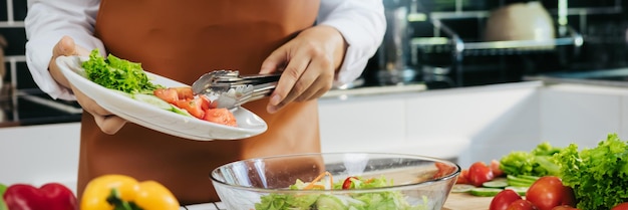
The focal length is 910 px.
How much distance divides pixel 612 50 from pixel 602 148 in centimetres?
234

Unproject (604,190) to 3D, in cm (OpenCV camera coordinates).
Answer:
(38, 11, 120)

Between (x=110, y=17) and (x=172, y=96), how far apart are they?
34 cm

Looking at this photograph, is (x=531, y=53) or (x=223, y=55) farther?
(x=531, y=53)

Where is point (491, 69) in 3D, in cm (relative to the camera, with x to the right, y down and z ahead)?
(65, -13, 332)

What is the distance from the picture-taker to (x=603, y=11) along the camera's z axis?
3.61 m

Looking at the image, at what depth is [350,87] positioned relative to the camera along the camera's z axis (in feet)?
8.14

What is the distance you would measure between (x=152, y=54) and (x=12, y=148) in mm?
769

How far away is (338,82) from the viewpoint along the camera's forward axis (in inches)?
61.4

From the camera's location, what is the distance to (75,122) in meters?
2.11

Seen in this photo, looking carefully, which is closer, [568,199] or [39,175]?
[568,199]

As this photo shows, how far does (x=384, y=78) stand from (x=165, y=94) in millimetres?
1683

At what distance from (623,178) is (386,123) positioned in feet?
4.31

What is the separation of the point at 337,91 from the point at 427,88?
29cm

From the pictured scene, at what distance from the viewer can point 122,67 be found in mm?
1151

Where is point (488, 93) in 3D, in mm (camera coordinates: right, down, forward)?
(505, -32, 2635)

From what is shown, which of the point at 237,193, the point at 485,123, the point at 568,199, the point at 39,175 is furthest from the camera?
the point at 485,123

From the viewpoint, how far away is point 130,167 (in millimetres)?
1441

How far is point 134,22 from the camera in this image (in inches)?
55.7

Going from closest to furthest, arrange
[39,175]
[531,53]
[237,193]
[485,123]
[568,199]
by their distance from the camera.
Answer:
1. [237,193]
2. [568,199]
3. [39,175]
4. [485,123]
5. [531,53]

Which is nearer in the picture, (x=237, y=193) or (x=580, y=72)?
(x=237, y=193)

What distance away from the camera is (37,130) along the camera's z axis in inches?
81.0

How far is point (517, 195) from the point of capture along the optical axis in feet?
4.22
